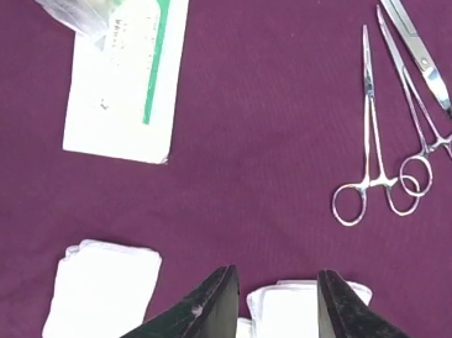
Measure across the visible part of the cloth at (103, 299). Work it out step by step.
Actual span ≈ 5.5 cm
Endpoints: (55, 289), (145, 309)
Apparent span = √((145 − 55)² + (309 − 289)²) = 92 px
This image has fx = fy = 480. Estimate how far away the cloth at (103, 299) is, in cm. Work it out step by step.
Distance = focal length × actual span / apparent span = 480 × 5.5 / 92 = 28.7 cm
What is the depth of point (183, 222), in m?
0.304
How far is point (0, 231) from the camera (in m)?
0.281
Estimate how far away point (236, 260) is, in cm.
31.8
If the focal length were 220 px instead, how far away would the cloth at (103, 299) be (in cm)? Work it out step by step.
Distance = focal length × actual span / apparent span = 220 × 5.5 / 92 = 13.2 cm
